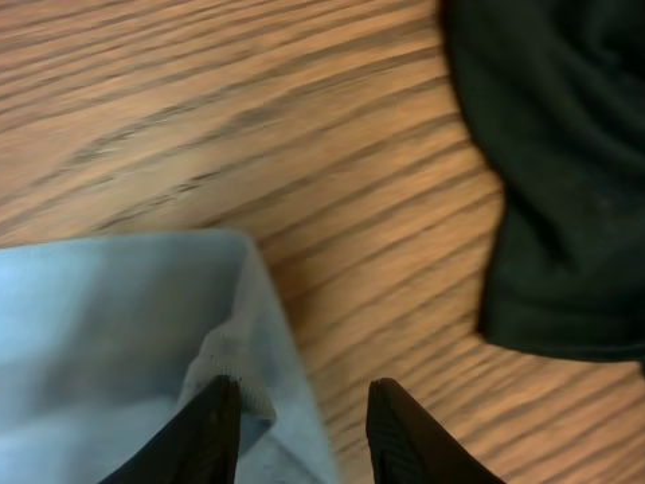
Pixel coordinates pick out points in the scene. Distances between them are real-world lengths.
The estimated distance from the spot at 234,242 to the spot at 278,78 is 1.9 inches.
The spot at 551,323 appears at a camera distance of 5.6 inches.
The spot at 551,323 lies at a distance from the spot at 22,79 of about 6.6 inches.
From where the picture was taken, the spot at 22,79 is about 4.1 inches away.
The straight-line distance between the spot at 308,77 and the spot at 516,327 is 4.0 inches.
